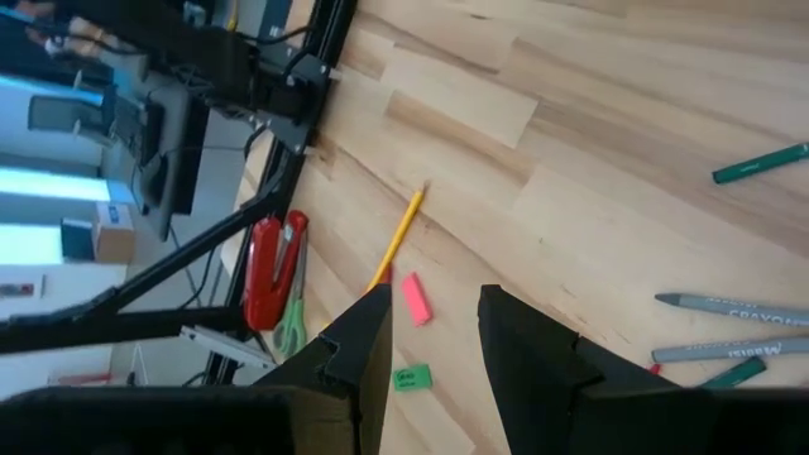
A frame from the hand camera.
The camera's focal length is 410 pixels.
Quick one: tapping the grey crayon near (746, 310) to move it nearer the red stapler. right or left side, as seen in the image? Right.
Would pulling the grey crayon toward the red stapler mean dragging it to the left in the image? Yes.
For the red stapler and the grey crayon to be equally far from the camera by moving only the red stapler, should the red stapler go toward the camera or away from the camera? Toward the camera.
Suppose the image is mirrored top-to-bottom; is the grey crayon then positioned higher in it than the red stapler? Yes.
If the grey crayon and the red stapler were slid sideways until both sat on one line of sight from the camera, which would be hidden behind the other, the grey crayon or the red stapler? The red stapler.
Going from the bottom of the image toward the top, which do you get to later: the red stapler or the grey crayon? The red stapler.
